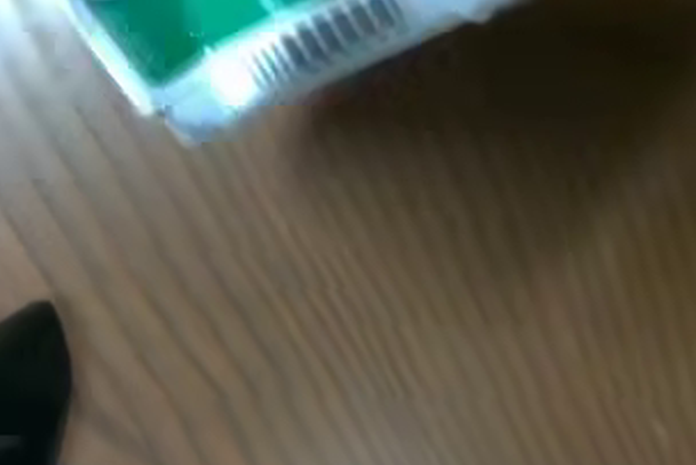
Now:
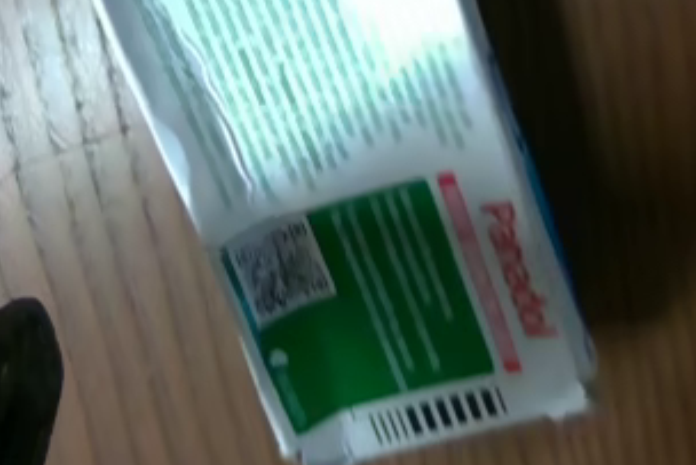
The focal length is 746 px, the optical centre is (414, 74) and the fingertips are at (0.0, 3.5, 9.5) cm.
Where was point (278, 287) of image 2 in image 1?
out of view
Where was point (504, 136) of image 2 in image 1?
out of view
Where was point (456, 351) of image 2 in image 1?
out of view
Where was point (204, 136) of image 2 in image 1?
out of view
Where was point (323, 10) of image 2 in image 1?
out of view
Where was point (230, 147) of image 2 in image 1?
out of view
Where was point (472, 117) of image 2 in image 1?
out of view
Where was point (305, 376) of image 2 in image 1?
[146, 9]
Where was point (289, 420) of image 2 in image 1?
[134, 66]
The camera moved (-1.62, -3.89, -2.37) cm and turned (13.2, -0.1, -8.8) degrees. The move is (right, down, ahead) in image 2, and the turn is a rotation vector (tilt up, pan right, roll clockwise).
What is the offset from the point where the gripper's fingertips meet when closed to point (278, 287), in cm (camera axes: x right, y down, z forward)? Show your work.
Same point in image 1: out of view, so can't triangulate
Depth ~ 11.3 cm
Right of the camera = (x - centre x) * depth / focal length = (278 - 414) * 11.3 / 746 = -2.1 cm
Down from the camera = (y - centre y) * depth / focal length = (287 - 74) * 11.3 / 746 = 3.2 cm
Offset = (right, down, depth) - fingertips = (-2.1, 3.2, 11.3) - (0.0, 3.5, 9.5) = (-2.1, -0.3, 1.8) cm
Between the fingers? no
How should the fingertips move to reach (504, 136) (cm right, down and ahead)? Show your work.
Same point in image 1: out of view, so can't triangulate
Depth ~ 10.5 cm
Right of the camera = (x - centre x) * depth / focal length = (504 - 414) * 10.5 / 746 = 1.3 cm
Down from the camera = (y - centre y) * depth / focal length = (136 - 74) * 10.5 / 746 = 0.9 cm
Offset = (right, down, depth) - fingertips = (1.3, 0.9, 10.5) - (0.0, 3.5, 9.5) = (1.3, -2.6, 1.0) cm
Between the fingers? no
